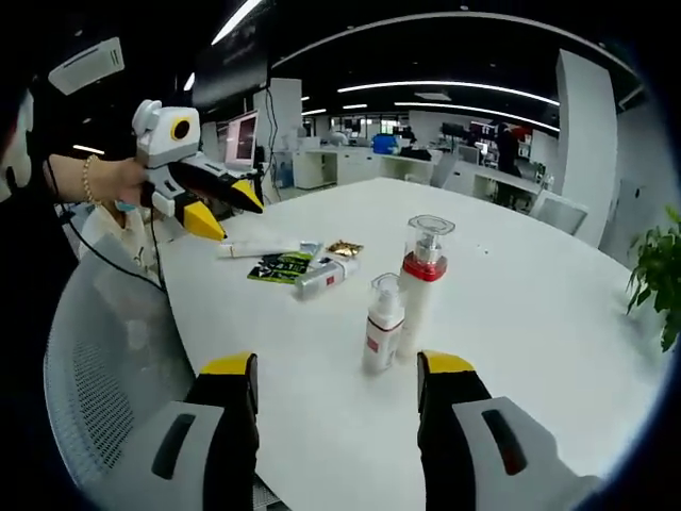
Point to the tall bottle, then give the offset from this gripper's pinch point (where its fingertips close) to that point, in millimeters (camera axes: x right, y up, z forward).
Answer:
(424, 280), offset (67, 34, 65)

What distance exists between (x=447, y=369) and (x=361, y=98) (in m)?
5.943

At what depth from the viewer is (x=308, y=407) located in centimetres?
20.0

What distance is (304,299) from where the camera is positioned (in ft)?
1.172

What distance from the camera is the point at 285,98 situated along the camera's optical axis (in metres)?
3.798

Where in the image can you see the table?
(532, 309)

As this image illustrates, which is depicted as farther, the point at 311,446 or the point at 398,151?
the point at 398,151

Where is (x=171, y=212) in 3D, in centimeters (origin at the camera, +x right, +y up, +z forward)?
(-17.2, 4.6, 18.6)

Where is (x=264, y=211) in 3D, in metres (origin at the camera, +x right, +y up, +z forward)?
(-0.255, 0.159, 0.755)

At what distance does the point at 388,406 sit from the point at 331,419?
6.2 centimetres

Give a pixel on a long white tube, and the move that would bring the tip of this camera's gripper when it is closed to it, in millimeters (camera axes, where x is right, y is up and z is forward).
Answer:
[261, 247], offset (-178, 75, 349)

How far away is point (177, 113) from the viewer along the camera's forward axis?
0.163m

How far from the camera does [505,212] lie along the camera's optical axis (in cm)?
77.2

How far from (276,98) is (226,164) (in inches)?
156.45

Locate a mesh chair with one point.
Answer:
[108, 362]

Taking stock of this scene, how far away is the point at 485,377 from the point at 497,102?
246.75 inches

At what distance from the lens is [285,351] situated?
26.7cm

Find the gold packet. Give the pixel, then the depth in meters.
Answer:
(343, 247), 0.503 meters

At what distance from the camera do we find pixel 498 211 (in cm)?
77.6

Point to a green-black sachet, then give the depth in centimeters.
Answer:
[282, 265], 44.1 centimeters

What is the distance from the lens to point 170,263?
460 millimetres

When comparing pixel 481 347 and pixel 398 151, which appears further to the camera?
pixel 398 151

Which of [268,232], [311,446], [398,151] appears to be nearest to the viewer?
[311,446]
